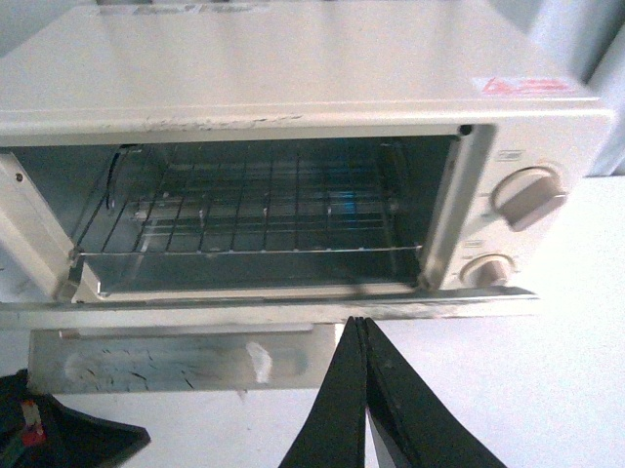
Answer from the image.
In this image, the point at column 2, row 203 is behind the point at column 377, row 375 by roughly 15.3cm.
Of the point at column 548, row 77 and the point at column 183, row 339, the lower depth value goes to the point at column 183, row 339.
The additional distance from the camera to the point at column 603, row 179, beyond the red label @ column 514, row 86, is 27.9cm.
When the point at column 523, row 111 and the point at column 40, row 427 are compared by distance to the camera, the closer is the point at column 40, row 427.
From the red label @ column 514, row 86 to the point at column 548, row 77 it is 2.6cm.
